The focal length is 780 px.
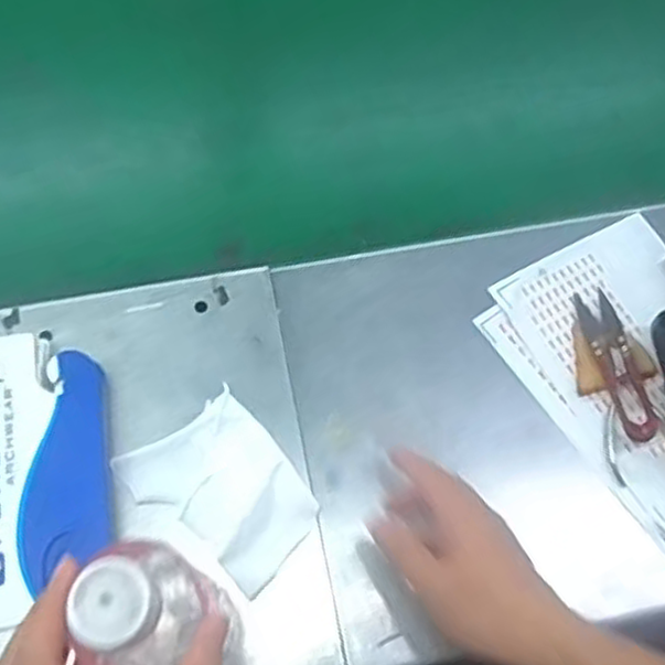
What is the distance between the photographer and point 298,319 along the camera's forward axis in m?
0.58

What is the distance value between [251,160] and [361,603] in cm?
36.6

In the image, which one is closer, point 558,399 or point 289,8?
point 558,399

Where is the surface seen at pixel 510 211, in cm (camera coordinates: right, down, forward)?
(14.7, -10.1, 65.1)

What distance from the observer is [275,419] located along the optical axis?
55.3cm

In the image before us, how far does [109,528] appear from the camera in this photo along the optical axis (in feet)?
1.65

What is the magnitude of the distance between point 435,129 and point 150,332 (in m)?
0.32

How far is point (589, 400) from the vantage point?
0.57m

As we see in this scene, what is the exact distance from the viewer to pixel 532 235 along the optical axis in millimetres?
634

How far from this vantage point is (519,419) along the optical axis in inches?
22.28

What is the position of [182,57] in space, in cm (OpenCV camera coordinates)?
(-14.2, -26.0, 72.7)

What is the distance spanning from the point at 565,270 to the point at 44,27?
0.54 meters

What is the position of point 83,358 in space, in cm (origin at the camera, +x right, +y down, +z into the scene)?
(-17.2, 1.8, 53.7)

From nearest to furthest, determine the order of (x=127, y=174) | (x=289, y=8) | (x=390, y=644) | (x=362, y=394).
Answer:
(x=390, y=644) < (x=362, y=394) < (x=127, y=174) < (x=289, y=8)

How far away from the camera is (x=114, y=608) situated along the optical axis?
0.29 meters

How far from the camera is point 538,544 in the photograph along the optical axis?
54.0 cm

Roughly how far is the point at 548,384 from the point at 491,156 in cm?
22.6

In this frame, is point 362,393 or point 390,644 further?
point 362,393

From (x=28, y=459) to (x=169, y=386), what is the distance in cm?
10.7

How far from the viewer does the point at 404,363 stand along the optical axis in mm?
573

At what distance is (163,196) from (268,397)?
0.20 metres

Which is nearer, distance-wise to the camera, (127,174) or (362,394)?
(362,394)

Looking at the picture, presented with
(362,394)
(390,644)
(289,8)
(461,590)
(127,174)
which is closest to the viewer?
(461,590)
